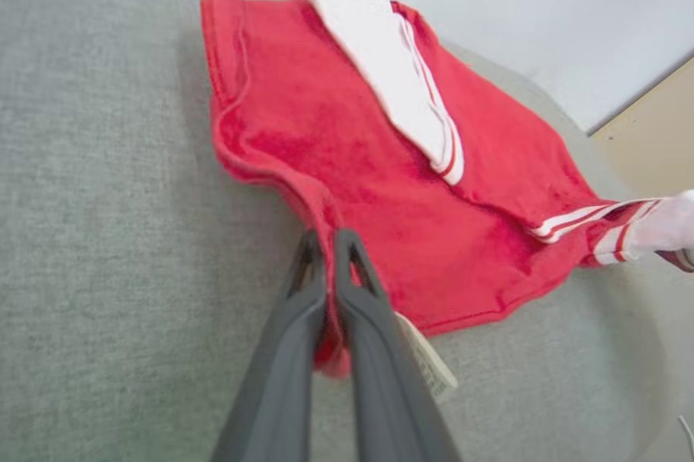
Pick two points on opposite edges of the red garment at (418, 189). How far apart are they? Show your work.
Real size ~ 22.3 cm
Opposite edges: (201, 5), (541, 294)
Size in the image = sqrt((541 - 201)**2 + (294 - 5)**2) = 446 px
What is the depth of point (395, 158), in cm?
18.6
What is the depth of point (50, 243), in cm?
10.5
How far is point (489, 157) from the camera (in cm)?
23.1
